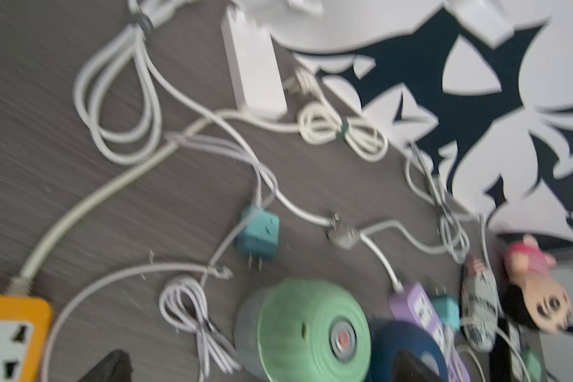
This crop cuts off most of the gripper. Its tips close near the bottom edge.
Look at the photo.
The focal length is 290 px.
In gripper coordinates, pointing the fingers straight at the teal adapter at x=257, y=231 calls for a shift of 4mm to the right and 73mm down.
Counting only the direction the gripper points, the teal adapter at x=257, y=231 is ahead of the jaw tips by 200mm.
